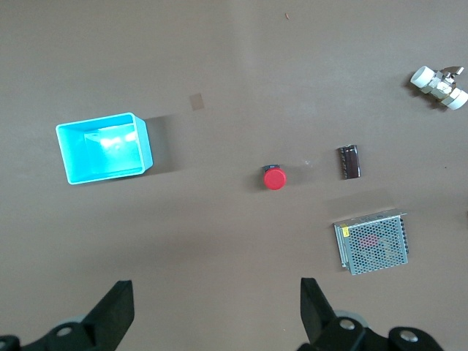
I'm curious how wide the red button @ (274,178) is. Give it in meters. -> 0.040
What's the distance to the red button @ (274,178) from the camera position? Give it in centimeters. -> 49.1
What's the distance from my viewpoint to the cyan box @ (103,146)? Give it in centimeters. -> 56.9
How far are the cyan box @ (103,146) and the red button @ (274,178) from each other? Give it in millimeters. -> 349
